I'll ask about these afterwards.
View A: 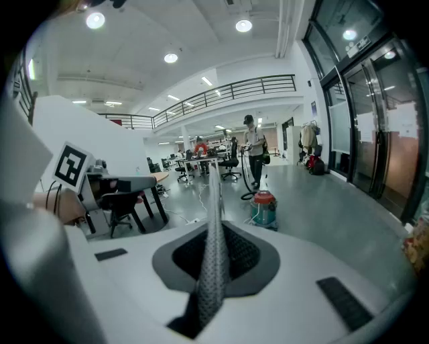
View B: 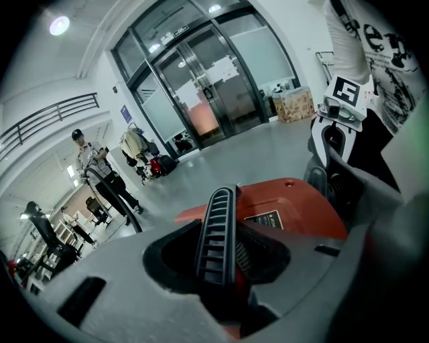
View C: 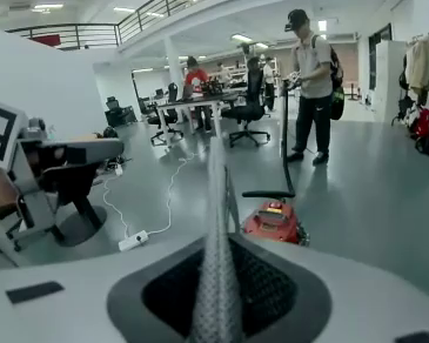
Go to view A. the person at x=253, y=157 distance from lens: 2.23 m
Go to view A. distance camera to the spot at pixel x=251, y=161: 2.31 m
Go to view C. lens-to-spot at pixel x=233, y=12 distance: 2.84 m
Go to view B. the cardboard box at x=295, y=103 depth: 1.26 m
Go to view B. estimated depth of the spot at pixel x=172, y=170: 2.41 m
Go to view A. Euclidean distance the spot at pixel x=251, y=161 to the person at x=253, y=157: 0.09 m
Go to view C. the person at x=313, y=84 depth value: 1.43 m
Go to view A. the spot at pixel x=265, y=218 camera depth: 1.05 m
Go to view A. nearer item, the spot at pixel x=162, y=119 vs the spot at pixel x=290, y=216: the spot at pixel x=290, y=216
